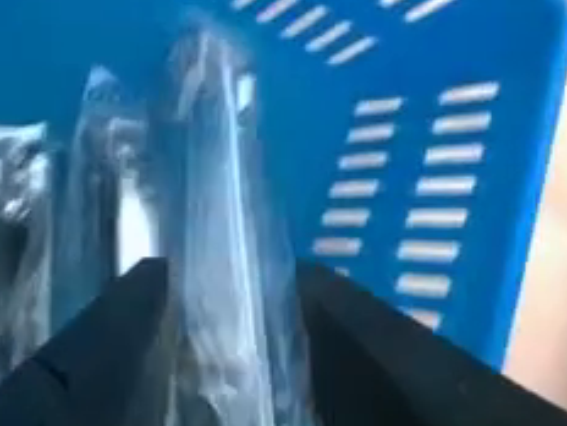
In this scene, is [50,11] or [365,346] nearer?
[365,346]

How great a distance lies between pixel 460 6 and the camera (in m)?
0.160

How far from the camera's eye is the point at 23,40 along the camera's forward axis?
153 mm

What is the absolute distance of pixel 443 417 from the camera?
0.069m

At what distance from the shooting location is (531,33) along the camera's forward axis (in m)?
0.159

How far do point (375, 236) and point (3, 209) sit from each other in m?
0.078

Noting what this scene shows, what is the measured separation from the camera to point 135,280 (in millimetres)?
95

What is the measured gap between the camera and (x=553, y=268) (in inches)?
9.38

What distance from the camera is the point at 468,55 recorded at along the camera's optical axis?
0.549 feet

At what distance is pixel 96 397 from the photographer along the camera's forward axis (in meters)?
0.066

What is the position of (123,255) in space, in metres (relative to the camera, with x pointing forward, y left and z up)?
(0.138, 0.028, -0.008)

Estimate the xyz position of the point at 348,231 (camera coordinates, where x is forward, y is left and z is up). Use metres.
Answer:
(0.179, -0.014, -0.004)

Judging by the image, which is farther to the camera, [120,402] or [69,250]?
[69,250]

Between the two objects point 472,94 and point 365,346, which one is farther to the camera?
point 472,94

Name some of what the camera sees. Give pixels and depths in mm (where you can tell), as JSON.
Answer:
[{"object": "clear-wrapped razors", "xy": [226, 248]}, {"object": "blue tray", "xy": [424, 52], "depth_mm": 172}]

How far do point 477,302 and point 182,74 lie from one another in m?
0.073

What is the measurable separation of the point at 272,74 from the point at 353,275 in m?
0.049

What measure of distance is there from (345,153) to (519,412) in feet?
0.407
